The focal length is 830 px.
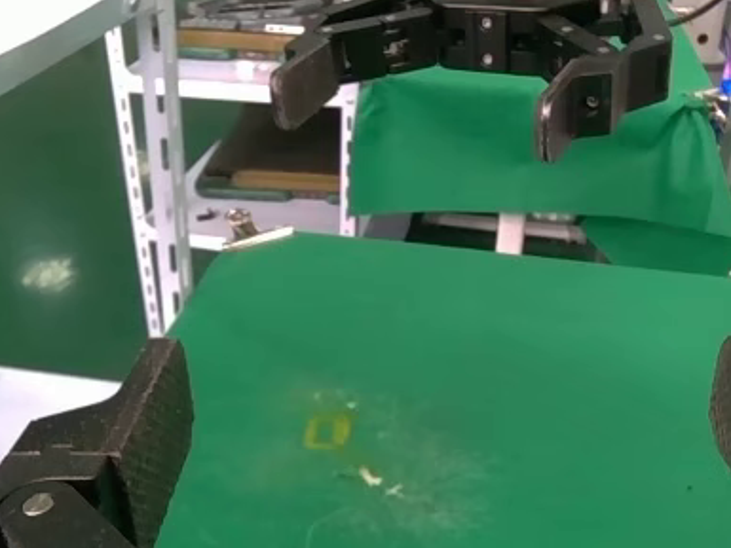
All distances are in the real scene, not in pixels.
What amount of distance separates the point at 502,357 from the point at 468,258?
15.2 cm

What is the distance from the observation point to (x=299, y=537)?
1.657 ft

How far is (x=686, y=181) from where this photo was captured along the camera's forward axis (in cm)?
130.8

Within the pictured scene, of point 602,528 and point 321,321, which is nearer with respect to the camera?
point 602,528

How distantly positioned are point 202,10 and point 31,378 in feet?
3.777

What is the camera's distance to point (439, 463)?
56.4 cm

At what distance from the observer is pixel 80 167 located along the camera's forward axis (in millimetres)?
2692

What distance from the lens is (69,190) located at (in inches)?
100.78

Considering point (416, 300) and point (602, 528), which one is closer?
point (602, 528)

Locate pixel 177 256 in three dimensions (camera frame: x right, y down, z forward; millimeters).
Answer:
(-162, -14, 722)

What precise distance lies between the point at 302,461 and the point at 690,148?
96.7 centimetres

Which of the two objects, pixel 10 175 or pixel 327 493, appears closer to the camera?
pixel 327 493

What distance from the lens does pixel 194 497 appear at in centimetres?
52.9

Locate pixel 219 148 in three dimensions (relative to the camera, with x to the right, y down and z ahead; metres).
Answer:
(-0.328, -0.281, 1.890)

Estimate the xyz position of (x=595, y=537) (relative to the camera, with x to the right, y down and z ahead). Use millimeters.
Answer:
(146, 168, 514)

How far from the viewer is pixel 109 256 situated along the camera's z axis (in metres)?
2.259

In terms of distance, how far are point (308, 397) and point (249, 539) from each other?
13.7cm

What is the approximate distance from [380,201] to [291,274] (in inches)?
21.05

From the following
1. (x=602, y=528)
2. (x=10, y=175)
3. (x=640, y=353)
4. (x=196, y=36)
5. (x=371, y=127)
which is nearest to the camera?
(x=602, y=528)

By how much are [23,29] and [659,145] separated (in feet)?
3.502

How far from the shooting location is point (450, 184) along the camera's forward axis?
50.42 inches

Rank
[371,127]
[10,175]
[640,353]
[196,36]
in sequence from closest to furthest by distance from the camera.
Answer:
1. [640,353]
2. [371,127]
3. [196,36]
4. [10,175]

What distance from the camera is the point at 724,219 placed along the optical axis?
131.6 centimetres
